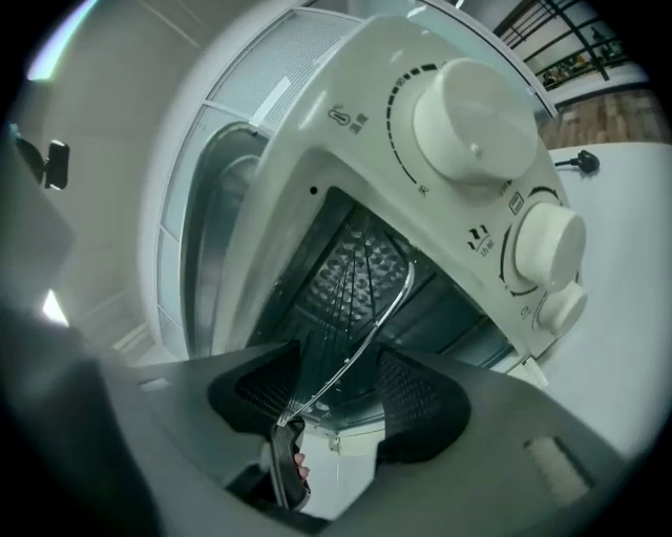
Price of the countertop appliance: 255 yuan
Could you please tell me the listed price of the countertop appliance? The listed price of the countertop appliance is 255 yuan.
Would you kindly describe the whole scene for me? A wide-angle view from a gripper shows a pale countertop appliance with round knobs and an open, dark interior, with a metal wire rack in front of the gripper's black-padded jaws. The appliance sits on a white surface, with a black plug lying nearby. Part of a wood-look floor and a dark-framed shelf or rack can be seen in the background.
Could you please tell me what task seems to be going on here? Handling a toaster oven's wire rack
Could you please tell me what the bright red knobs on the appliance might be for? The knobs on the appliance are actually white or off-white, not bright red, and they appear to be for adjusting its settings.
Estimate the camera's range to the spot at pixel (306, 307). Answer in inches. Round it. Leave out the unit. 15
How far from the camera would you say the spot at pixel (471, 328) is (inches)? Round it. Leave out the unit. 6
